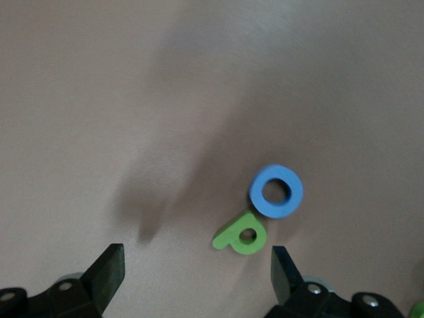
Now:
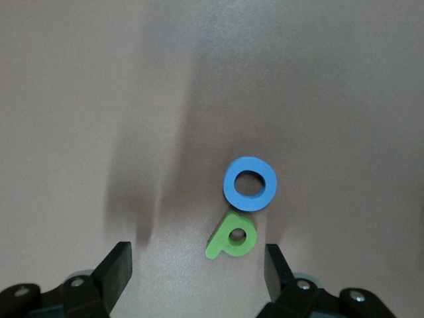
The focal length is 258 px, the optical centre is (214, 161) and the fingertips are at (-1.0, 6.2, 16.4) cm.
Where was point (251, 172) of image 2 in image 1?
[279, 181]
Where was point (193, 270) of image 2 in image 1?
[197, 257]
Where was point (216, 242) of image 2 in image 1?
[226, 236]
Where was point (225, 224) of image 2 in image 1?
[239, 222]
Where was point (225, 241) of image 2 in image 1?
[235, 236]
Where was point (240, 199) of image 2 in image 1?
[263, 203]
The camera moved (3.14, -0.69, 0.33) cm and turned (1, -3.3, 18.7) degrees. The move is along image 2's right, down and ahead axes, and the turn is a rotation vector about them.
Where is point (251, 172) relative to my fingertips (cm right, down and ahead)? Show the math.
Match in image 1: (279, 181)
Lens distortion: small
Corrected for the turn = (279, 181) rotated by (-1, 3.3, -18.7) degrees = (299, 161)
Disparity in x = 299 - 251 = 48 px
Pixels from centre = 299 - 214 = 85 px
Depth = (focal length * move right - pixels from centre * move ahead) / disparity = (258 * 3.14 - 85 * 0.33) / 48 = (810.12 - 28.05) / 48 = 782.07 / 48 = 16.3 cm
Right of the camera = (x - centre x) * depth / focal length = (251 - 214) * 16.3 / 258 = 2.3 cm
Down from the camera = (y - centre y) * depth / focal length = (172 - 161) * 16.3 / 258 = 0.7 cm
Offset = (right, down, depth) - fingertips = (2.3, 0.7, 16.3) - (-1.0, 6.2, 16.4) = (3.3, -5.5, -0.1) cm
Would the fingertips close on that exact spot? no
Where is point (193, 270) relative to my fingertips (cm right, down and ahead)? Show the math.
Match in image 1: (197, 257)
Lens distortion: small
Corrected for the turn = (197, 257) rotated by (-1, 3.3, -18.7) degrees = (244, 260)
Disparity in x = 244 - 193 = 51 px
Pixels from centre = 244 - 214 = 30 px
Depth = (focal length * move right - pixels from centre * move ahead) / disparity = (258 * 3.14 - 30 * 0.33) / 51 = (810.12 - 9.9) / 51 = 800.22 / 51 = 15.7 cm
Right of the camera = (x - centre x) * depth / focal length = (193 - 214) * 15.7 / 258 = -1.3 cm
Down from the camera = (y - centre y) * depth / focal length = (270 - 161) * 15.7 / 258 = 6.6 cm
Offset = (right, down, depth) - fingertips = (-1.3, 6.6, 15.7) - (-1.0, 6.2, 16.4) = (-0.3, 0.4, -0.7) cm
Would the fingertips close on that exact spot? yes
